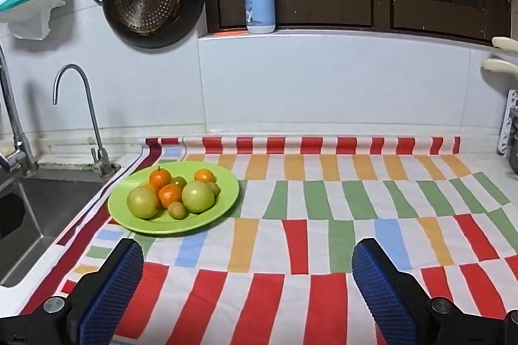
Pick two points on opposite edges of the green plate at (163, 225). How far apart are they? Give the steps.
Real size ≈ 21.8 cm
Opposite edges: (109, 213), (238, 183)
Size in the image = √((238 − 109)² + (213 − 183)²) = 132 px
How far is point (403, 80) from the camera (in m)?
0.574
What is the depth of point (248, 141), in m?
0.647
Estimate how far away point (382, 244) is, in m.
0.379
